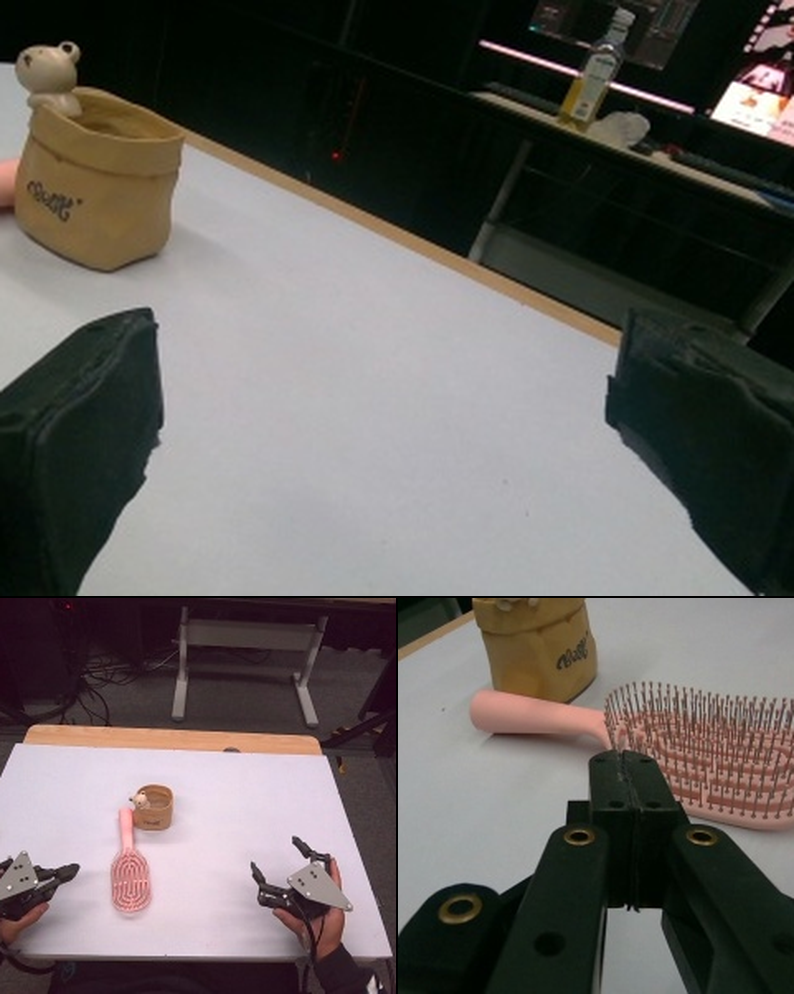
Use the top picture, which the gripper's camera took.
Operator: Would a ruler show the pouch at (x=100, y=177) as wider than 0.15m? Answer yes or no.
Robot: No
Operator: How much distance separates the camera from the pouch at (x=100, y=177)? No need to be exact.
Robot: 27cm
